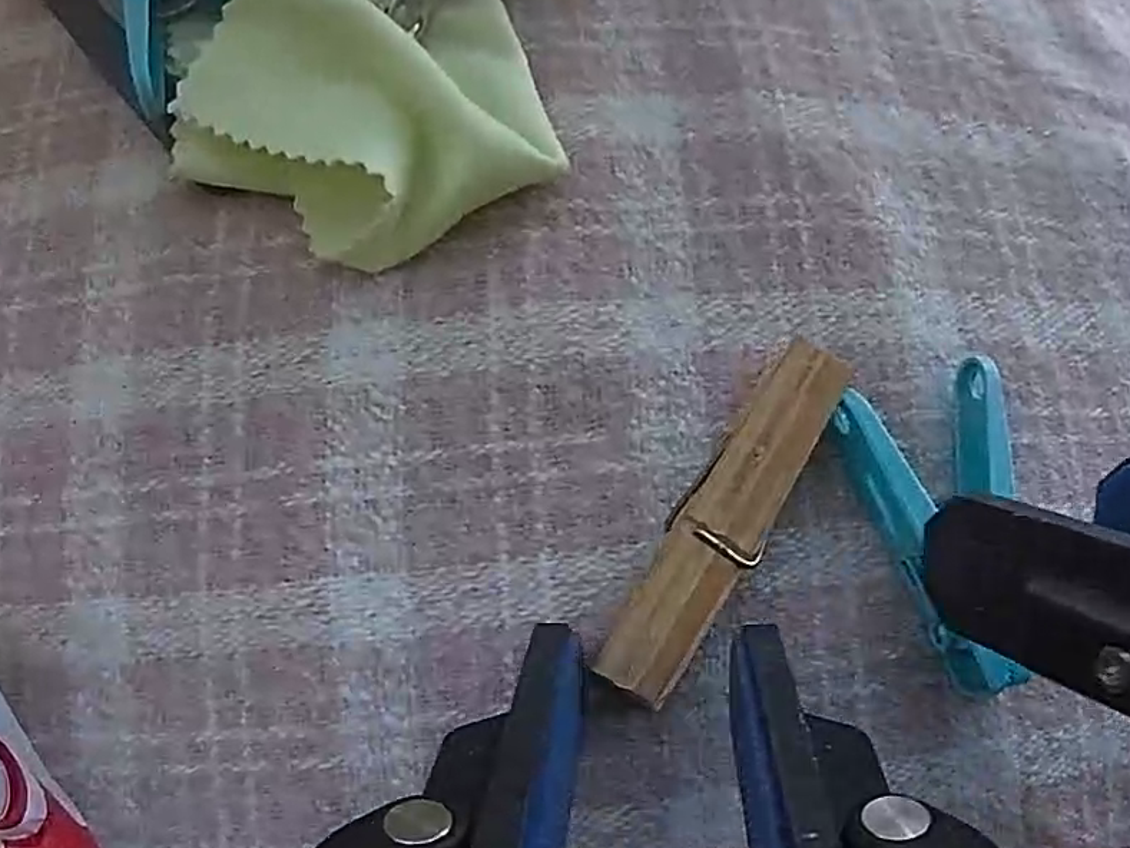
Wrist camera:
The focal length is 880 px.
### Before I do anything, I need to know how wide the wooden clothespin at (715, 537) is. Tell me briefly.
Close to 0.014 m.

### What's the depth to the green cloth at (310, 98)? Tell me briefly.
0.139 m or so.

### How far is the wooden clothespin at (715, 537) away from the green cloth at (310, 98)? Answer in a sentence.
My estimate is 0.102 m.

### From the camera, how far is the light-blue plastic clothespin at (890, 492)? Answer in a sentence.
It's roughly 0.138 m from the lens.

